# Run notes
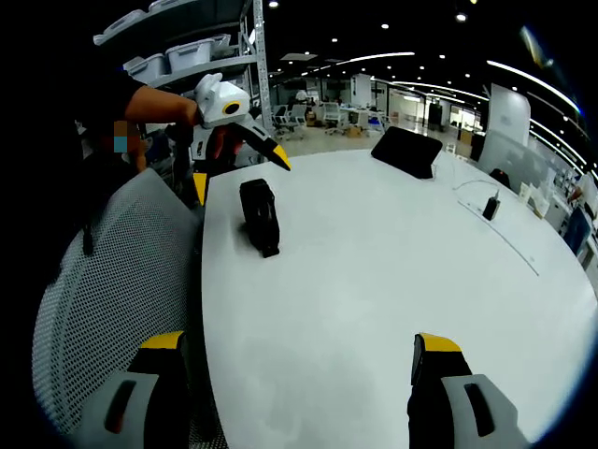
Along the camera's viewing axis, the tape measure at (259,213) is 271 mm out.
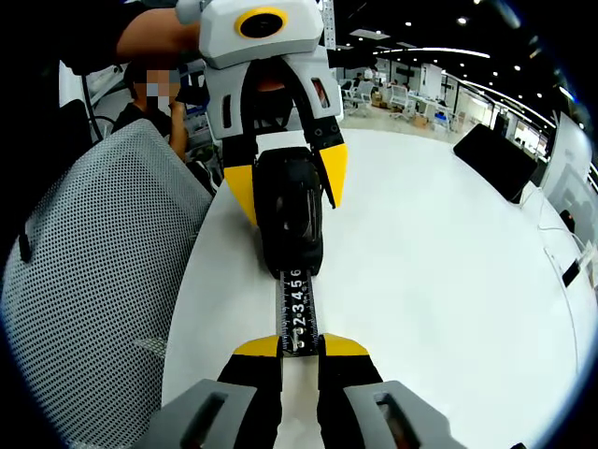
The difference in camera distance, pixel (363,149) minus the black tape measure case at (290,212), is 223 mm.
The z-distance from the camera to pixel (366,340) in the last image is 123 mm.
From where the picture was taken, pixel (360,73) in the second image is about 2958 mm away.
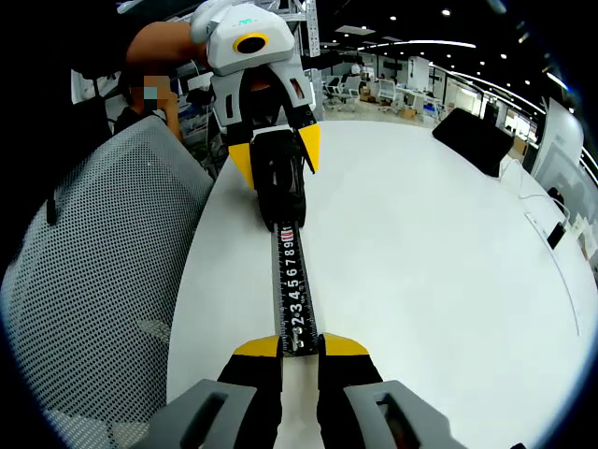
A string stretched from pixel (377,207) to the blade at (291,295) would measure 145 mm.
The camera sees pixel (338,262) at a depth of 170 mm.
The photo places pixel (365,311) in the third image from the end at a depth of 201 mm.
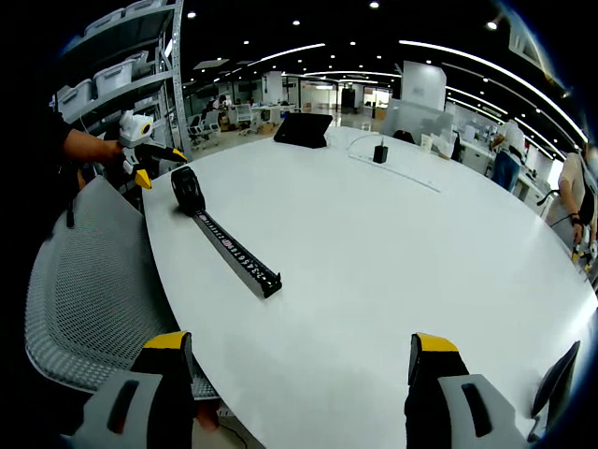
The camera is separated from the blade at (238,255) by 242 mm.
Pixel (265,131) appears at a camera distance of 3707 mm.
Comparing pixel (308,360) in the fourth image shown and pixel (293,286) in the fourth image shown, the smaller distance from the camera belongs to pixel (308,360) in the fourth image shown.
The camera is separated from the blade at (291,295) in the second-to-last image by 139 mm.
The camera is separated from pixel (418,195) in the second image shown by 238 mm.
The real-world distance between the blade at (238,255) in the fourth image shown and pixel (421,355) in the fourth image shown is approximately 222 mm.
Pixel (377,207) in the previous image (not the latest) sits 215 mm from the camera.
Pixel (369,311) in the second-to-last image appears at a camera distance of 137 mm.
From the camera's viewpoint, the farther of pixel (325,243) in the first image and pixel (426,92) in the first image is pixel (426,92) in the first image.
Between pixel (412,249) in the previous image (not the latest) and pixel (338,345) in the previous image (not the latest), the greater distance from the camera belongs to pixel (412,249) in the previous image (not the latest).
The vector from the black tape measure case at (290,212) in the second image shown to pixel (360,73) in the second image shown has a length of 4614 mm.
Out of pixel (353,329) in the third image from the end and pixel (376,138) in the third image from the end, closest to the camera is pixel (353,329) in the third image from the end.
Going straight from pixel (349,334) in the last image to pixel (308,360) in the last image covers 47 mm.
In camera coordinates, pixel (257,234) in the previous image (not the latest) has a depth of 200 mm.
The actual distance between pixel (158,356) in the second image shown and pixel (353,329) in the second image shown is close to 183 mm.
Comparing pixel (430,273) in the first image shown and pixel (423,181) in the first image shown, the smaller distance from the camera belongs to pixel (430,273) in the first image shown.
